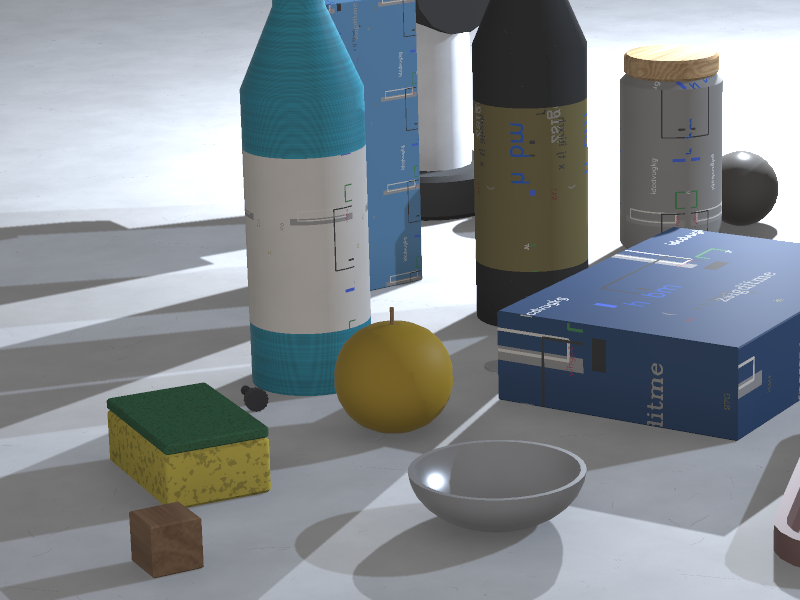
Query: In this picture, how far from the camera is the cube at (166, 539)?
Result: 4.3 feet.
